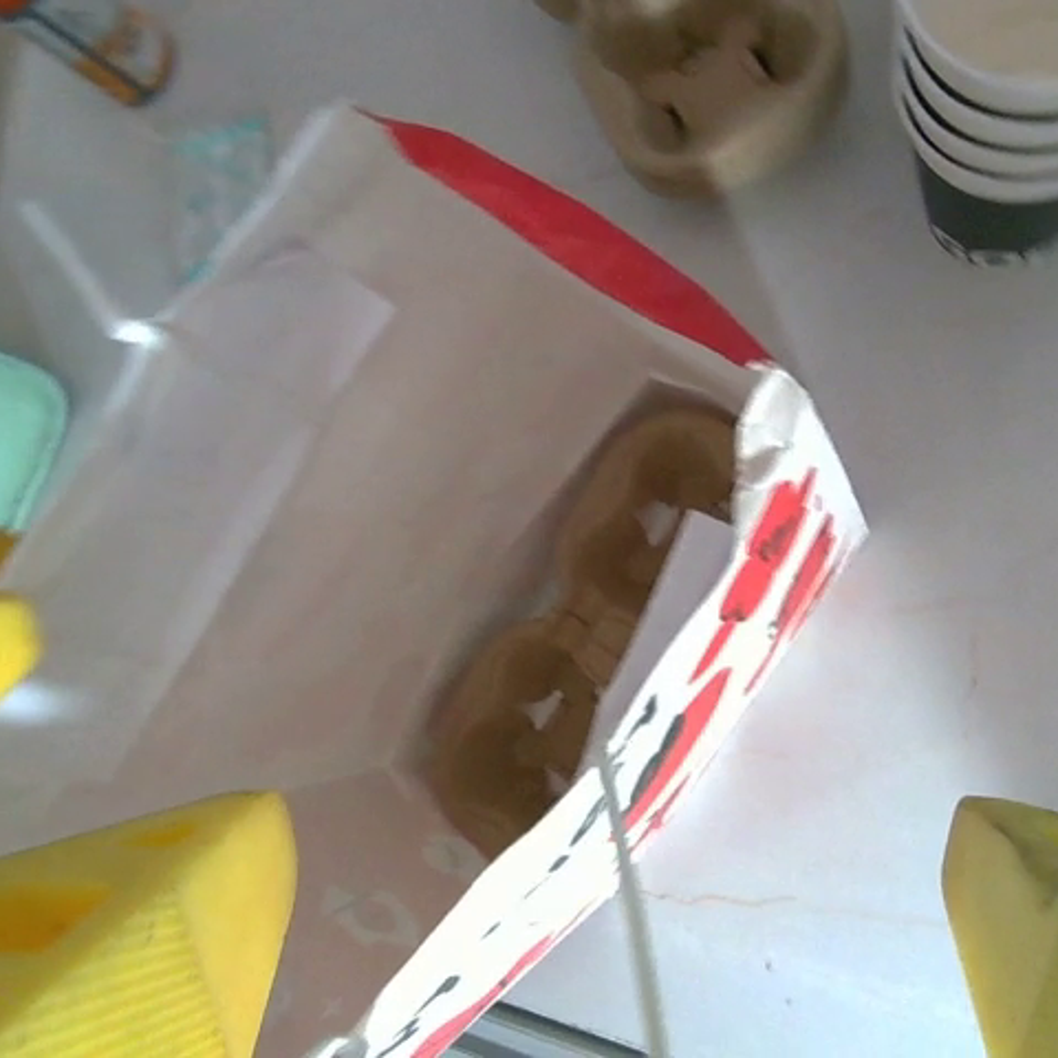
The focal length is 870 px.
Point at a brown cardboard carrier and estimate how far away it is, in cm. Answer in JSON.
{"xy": [591, 596], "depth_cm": 38.6}
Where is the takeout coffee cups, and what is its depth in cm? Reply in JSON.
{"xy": [1021, 122], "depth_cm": 24.6}
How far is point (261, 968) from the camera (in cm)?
8.8
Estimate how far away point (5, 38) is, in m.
0.63
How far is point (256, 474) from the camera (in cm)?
22.3
